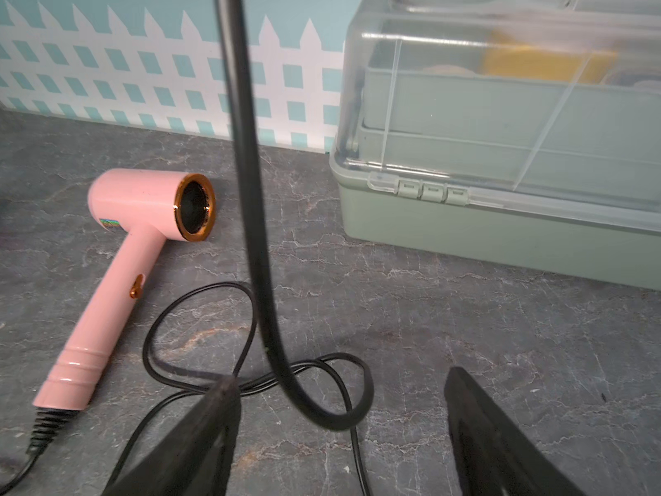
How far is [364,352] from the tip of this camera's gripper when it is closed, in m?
0.179

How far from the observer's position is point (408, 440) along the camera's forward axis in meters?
0.227

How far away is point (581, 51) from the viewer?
0.168m

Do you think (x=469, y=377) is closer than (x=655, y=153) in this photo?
Yes

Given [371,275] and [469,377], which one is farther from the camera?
[371,275]

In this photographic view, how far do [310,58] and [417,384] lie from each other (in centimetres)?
40.2

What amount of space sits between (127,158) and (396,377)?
493mm

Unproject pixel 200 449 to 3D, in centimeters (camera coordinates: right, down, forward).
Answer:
(-3.4, 4.9, 7.4)

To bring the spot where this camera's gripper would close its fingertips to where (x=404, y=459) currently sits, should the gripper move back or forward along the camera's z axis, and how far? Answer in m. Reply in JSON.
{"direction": "forward", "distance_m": 0.124}

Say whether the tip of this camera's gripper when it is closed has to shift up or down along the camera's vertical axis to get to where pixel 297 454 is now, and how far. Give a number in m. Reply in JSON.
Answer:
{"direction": "down", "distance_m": 0.104}

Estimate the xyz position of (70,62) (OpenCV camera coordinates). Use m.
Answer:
(-0.445, -0.296, 0.478)

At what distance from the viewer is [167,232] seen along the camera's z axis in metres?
0.309

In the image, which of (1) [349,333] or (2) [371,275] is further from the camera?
(2) [371,275]

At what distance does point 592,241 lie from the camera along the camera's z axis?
242mm

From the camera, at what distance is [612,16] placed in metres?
0.180

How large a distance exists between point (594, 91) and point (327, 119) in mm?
340

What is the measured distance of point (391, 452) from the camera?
22.3cm

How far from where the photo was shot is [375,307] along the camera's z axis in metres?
0.293

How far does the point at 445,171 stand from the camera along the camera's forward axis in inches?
8.95

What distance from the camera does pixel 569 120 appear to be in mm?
184

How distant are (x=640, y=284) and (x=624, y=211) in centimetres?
14.0

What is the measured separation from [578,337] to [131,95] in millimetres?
725

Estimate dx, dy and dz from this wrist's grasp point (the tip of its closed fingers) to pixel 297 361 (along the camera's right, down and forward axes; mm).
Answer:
(-34, 50, 168)

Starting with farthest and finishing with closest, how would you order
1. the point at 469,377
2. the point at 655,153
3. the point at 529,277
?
1. the point at 529,277
2. the point at 655,153
3. the point at 469,377

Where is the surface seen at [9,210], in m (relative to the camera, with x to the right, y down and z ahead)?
(-0.436, -0.047, 0.387)

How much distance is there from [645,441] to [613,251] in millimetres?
146

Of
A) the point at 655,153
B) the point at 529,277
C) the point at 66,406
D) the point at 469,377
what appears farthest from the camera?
the point at 529,277
